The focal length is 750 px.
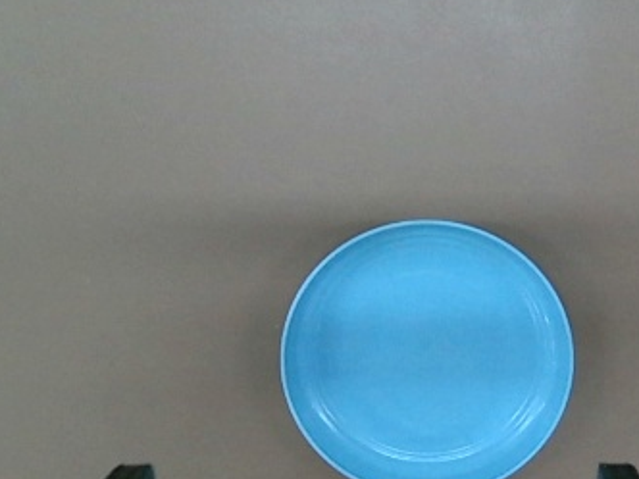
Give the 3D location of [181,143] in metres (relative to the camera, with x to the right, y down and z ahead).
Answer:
(-0.092, -0.066, 0.522)

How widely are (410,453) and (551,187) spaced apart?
213 mm

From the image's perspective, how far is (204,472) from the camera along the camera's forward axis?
570 mm

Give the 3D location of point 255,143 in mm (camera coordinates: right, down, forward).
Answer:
(-42, -66, 515)

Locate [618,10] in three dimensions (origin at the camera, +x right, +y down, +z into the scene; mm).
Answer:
(195, -150, 459)

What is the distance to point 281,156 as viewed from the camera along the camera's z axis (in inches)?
20.23

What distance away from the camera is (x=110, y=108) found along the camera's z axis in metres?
0.525

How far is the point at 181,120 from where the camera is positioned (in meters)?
0.519

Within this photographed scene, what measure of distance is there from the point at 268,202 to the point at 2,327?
21.4cm

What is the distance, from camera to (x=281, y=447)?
1.829 ft

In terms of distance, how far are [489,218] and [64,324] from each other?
310 millimetres

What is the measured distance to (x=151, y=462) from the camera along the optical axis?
22.63 inches

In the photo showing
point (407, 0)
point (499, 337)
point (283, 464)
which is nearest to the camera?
point (407, 0)

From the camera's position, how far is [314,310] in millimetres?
520

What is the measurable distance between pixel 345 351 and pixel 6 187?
0.260m

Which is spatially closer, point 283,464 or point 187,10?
point 187,10

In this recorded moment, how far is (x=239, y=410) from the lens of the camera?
55.6cm

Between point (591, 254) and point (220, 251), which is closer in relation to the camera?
point (591, 254)

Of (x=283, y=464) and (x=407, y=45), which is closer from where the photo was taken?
(x=407, y=45)

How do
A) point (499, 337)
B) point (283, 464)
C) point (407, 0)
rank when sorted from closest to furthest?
point (407, 0), point (499, 337), point (283, 464)

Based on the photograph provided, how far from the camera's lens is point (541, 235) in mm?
498

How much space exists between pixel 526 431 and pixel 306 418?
152mm

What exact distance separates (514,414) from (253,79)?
0.293m
